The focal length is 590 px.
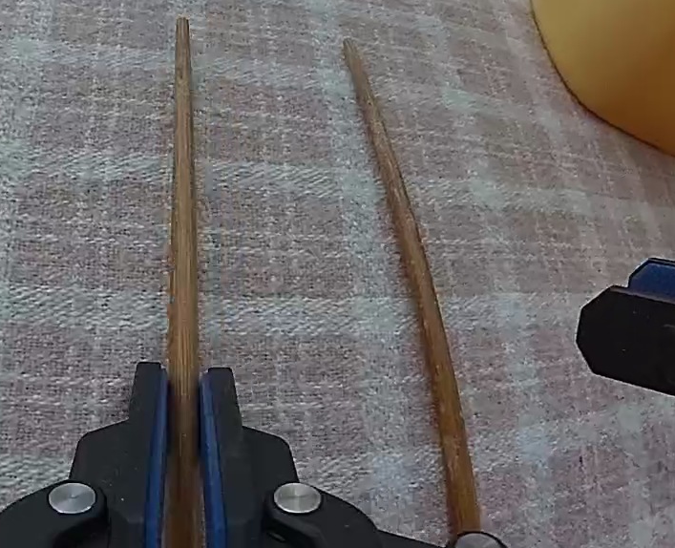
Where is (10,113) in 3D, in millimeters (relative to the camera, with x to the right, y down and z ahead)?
(-85, -43, 134)

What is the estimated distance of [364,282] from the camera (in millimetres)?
157

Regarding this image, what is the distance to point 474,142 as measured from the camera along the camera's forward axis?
0.650 ft

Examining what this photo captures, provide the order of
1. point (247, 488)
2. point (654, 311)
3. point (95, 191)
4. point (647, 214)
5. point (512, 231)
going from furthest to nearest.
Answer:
point (647, 214), point (512, 231), point (95, 191), point (654, 311), point (247, 488)

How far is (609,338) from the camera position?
0.388 ft

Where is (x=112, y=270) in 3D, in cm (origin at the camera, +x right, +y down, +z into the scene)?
(-5.2, -0.1, 13.0)

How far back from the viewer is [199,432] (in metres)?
0.107

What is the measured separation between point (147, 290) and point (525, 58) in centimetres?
19.2

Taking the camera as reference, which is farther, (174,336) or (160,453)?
(174,336)

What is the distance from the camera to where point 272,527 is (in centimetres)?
7.9

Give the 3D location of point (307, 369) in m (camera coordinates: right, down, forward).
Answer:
(-0.007, 0.023, 0.141)

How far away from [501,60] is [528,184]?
0.062 meters

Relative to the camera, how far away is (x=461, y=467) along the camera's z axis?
0.145m

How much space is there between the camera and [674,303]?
0.106 metres

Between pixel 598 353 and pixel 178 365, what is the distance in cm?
9.2

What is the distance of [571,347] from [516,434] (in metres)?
0.039

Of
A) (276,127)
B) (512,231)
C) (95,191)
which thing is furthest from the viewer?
(512,231)

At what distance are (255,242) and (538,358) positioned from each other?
9.3 cm

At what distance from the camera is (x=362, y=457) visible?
0.137 meters

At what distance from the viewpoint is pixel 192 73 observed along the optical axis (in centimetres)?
16.3

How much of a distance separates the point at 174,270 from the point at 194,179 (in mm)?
27

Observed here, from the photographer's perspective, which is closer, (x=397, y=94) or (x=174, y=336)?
(x=174, y=336)
